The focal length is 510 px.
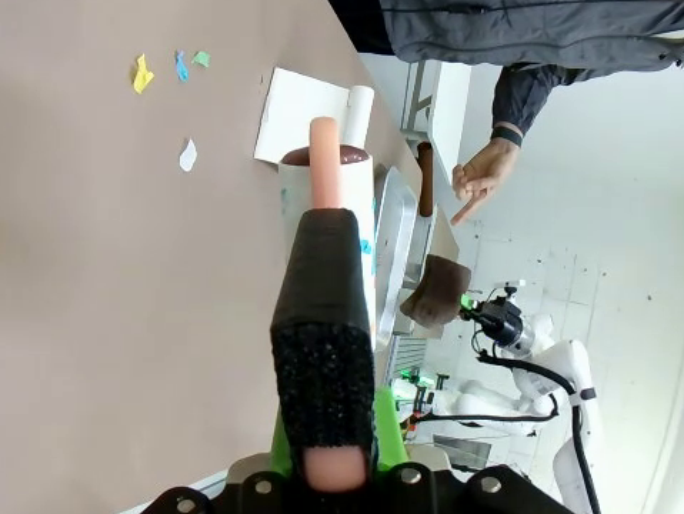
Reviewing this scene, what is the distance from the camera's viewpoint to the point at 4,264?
0.262 metres

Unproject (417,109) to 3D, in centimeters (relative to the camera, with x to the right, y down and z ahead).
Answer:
(24.4, -47.9, 161.0)

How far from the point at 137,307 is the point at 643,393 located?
13.281 ft

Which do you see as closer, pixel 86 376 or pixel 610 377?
pixel 86 376

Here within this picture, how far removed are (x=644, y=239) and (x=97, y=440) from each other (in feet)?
13.845

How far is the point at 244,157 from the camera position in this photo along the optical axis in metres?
0.507

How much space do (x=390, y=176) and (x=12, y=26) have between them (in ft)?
2.633

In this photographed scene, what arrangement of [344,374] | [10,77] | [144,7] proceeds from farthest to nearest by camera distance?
[144,7]
[10,77]
[344,374]

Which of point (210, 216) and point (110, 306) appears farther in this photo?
point (210, 216)

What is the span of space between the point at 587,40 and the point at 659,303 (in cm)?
353.6

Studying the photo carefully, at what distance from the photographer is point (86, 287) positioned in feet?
1.087

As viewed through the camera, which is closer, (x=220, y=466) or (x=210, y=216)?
(x=210, y=216)

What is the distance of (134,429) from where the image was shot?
402 millimetres

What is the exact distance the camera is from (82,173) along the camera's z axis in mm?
312

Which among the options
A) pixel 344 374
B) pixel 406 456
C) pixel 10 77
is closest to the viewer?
pixel 344 374

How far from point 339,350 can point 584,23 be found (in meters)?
0.821

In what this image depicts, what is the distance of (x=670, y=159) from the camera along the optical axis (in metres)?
3.159

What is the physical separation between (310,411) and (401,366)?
2548 millimetres

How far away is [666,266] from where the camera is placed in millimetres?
3537

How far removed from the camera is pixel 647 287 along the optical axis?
358.3 cm

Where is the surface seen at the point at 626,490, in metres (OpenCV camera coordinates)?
(2.223, 1.773, 3.297)

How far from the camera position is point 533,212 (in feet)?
13.606

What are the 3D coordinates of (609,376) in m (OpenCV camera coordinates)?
(2.089, 0.901, 3.584)
